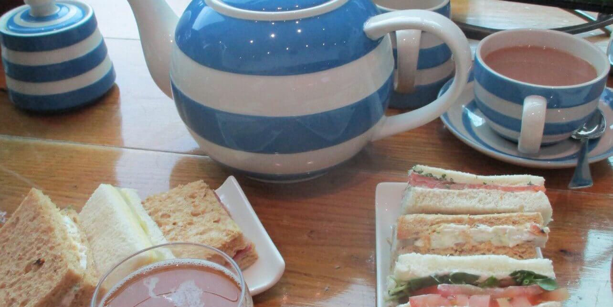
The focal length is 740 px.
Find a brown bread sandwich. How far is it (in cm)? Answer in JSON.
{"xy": [199, 222], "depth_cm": 51.3}
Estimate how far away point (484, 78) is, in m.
0.589
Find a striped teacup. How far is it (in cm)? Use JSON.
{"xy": [535, 100], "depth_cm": 55.5}
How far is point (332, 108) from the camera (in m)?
0.507
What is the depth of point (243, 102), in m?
0.500
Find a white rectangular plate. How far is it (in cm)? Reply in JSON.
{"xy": [254, 234], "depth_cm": 51.9}
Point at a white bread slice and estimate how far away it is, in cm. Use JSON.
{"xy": [467, 265], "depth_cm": 46.6}
